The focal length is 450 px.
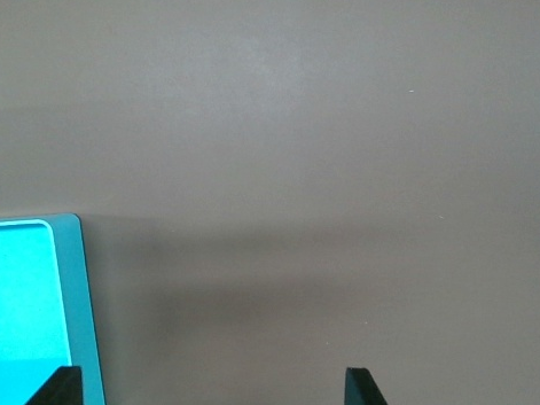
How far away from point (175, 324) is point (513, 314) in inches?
17.72

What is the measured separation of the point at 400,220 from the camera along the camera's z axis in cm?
58.0

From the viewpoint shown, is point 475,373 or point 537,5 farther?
point 475,373

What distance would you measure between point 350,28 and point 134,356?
507mm

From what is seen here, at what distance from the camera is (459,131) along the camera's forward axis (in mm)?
566

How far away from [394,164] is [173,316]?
349 mm

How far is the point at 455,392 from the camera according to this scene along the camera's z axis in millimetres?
618

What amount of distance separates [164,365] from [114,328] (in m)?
0.085

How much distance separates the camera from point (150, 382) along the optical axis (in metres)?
0.599

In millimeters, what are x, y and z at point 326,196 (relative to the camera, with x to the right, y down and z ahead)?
(71, -7, 571)

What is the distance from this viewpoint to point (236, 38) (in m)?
0.539

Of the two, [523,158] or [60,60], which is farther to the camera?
[523,158]

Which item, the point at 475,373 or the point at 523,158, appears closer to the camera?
the point at 523,158

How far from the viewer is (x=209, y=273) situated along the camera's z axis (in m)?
0.580

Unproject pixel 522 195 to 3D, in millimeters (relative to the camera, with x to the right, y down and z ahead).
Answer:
(321, -9, 582)

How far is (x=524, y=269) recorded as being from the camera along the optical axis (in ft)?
1.957

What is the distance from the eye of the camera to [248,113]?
552 mm
